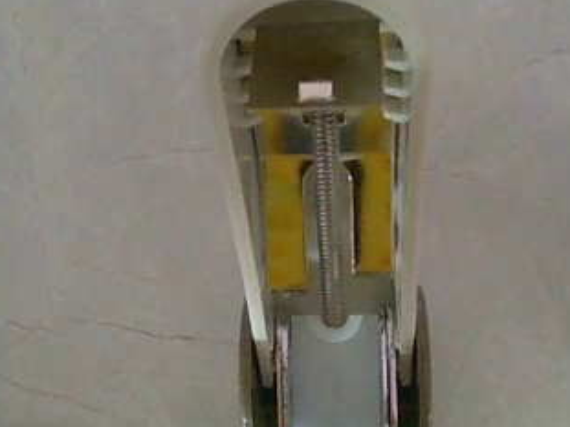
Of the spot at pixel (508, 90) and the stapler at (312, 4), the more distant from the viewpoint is the spot at pixel (508, 90).
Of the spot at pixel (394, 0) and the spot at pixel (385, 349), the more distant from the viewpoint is the spot at pixel (385, 349).
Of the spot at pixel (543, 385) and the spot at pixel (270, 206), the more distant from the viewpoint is the spot at pixel (543, 385).
